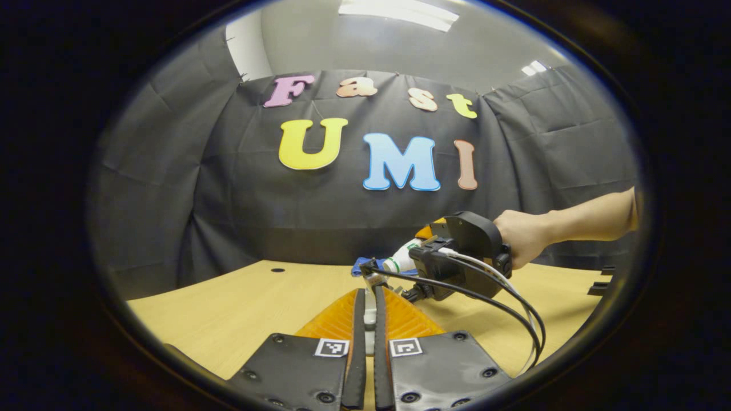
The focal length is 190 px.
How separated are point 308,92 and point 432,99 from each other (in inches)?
30.70

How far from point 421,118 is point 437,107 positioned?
0.617 feet

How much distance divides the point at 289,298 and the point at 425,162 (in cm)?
85.9

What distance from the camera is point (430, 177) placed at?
2.752 ft

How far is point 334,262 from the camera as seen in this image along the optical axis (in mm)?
787

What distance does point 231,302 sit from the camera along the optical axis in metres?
0.309

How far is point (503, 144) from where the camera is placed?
832 mm

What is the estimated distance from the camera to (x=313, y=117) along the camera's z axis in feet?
2.770

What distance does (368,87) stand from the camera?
0.888 meters

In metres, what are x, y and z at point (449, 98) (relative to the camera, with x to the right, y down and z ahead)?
(0.563, -0.858, 0.912)

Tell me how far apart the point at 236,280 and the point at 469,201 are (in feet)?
3.613

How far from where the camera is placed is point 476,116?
90.8 cm

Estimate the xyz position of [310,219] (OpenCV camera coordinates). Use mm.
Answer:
(-250, 45, 791)

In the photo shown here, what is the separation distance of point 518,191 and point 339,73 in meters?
1.429

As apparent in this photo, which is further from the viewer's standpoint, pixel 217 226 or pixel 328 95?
pixel 328 95

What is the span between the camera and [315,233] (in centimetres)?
78.8

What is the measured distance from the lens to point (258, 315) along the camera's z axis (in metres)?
0.282

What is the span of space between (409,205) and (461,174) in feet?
1.176

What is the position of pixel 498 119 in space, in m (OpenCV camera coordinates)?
(0.906, -0.711, 0.843)
